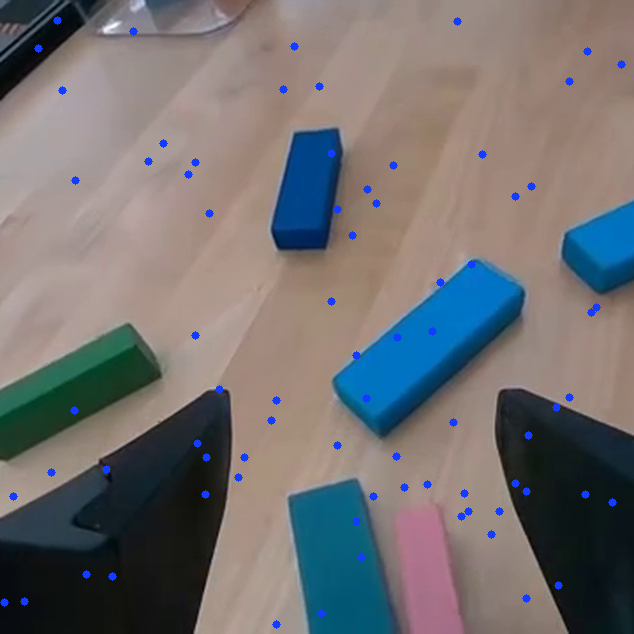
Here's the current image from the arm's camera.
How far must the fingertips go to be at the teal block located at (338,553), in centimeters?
7.8 cm
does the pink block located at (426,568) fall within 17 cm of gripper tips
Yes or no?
Yes
